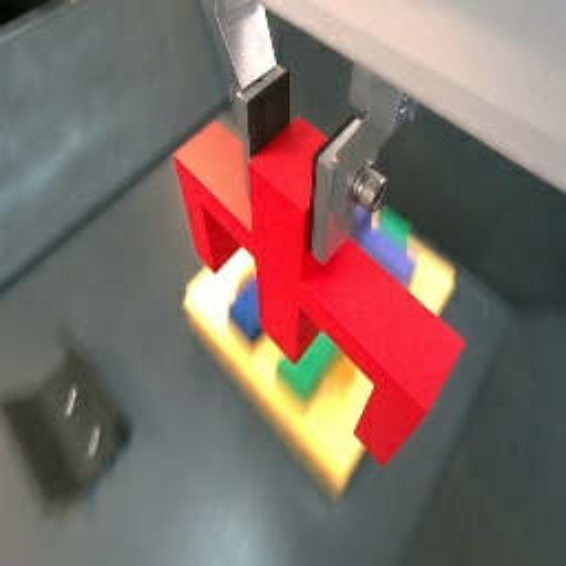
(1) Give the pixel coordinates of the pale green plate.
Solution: The camera can't see the pale green plate from here.
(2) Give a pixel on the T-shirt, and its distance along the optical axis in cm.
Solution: This photo doesn't show any T-shirt.
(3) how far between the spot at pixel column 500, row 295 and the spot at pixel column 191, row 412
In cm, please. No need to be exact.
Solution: Roughly 41 cm in a straight line.
